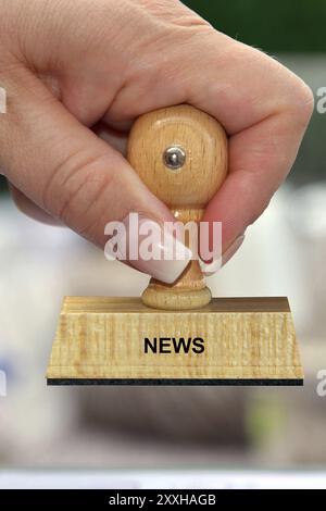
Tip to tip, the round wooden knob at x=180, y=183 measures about 5.5 cm.
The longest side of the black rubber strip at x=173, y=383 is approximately 7.0 cm.
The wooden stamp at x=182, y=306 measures 7.8 cm across.
